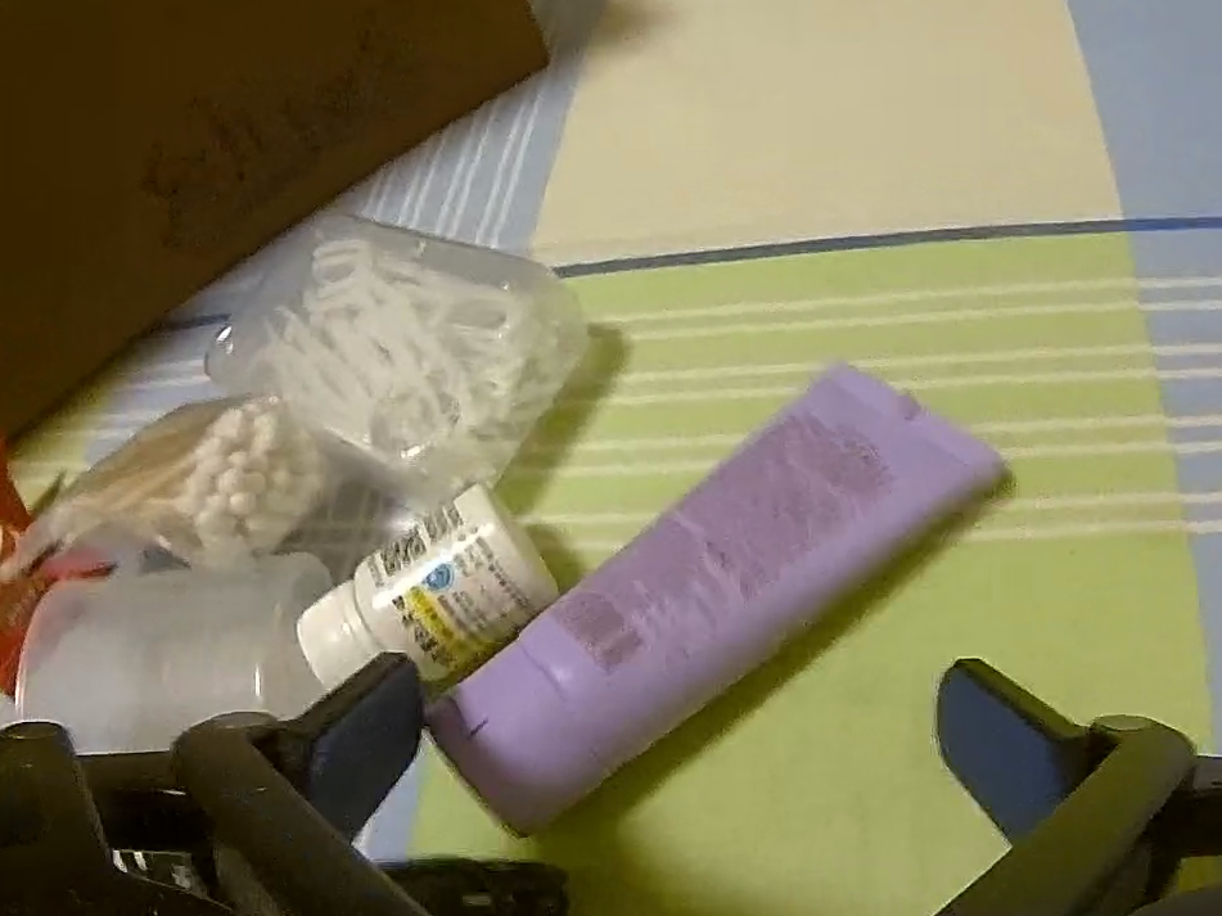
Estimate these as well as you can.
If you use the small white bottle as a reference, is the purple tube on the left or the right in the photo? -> Right.
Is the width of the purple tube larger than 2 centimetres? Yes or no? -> Yes.
